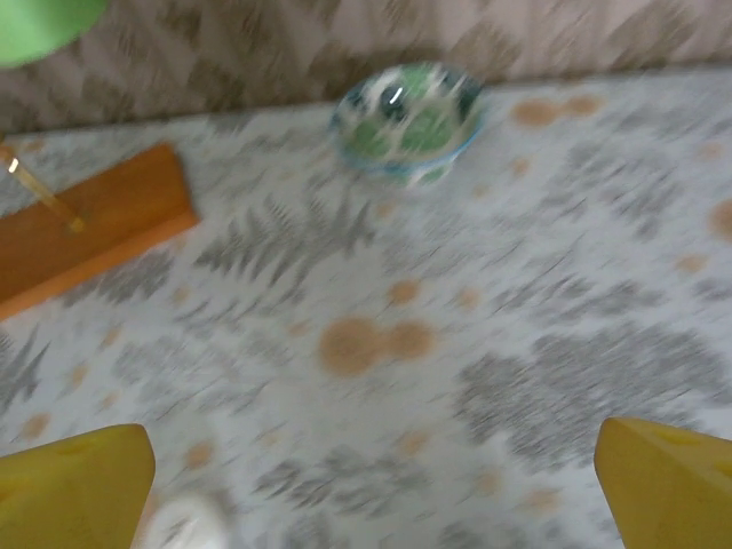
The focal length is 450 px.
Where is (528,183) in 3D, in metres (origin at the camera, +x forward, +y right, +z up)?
(0.357, 0.128, 0.072)

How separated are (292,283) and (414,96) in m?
0.195

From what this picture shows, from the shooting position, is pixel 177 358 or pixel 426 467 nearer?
pixel 426 467

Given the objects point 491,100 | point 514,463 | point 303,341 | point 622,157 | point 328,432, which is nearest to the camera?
point 514,463

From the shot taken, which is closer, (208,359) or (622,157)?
(208,359)

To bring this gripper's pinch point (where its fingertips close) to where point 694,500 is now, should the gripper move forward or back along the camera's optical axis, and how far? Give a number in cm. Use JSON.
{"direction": "back", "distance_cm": 2.6}

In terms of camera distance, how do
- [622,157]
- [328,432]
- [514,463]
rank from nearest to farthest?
[514,463]
[328,432]
[622,157]

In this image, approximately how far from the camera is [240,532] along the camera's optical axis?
0.257 meters

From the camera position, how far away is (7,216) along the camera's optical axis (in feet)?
1.450

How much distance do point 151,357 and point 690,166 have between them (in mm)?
433

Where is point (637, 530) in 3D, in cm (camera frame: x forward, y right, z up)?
(8.2, 5.0, -4.7)

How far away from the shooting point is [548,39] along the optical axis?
401 millimetres

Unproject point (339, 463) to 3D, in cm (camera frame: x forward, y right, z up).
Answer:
(26.8, -1.8, -11.4)

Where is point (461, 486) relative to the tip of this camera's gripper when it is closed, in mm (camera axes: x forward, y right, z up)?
(155, 50, -83)

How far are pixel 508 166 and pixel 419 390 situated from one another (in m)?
0.203

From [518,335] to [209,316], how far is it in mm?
229

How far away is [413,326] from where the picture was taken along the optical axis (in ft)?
1.010

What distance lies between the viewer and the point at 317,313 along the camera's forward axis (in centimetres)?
32.9

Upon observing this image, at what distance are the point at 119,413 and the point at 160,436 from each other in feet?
0.137

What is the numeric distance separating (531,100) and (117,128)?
465 mm

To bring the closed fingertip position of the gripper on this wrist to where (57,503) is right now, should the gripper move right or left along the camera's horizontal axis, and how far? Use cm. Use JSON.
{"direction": "left", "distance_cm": 4.9}

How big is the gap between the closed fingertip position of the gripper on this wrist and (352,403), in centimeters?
20.0

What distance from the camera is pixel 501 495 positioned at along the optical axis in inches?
9.51

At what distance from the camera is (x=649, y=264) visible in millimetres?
298

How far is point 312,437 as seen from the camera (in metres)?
0.280

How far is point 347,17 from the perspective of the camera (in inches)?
16.05

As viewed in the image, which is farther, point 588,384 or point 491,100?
point 491,100
